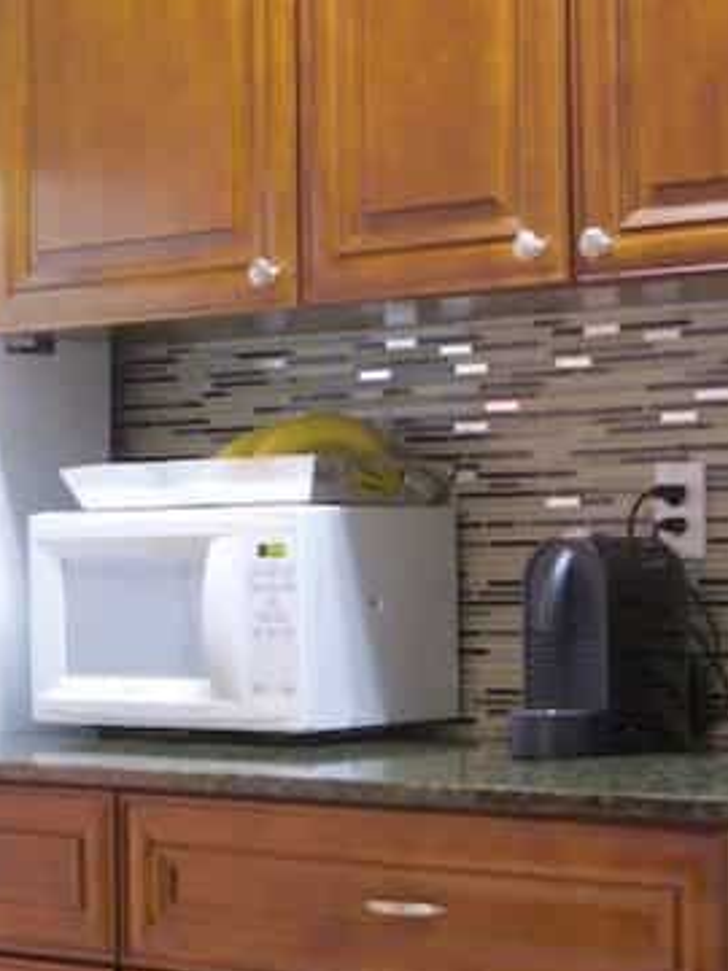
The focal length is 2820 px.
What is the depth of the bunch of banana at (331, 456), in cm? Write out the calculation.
Edges: (231, 441), (407, 487)
True span ≈ 22.1 cm
Span in pixels = √((407 - 231)² + (487 - 441)²) = 182 px
Distance from the camera = focal length · true span / span in pixels = 2820 · 22.1 / 182 = 342.4 cm
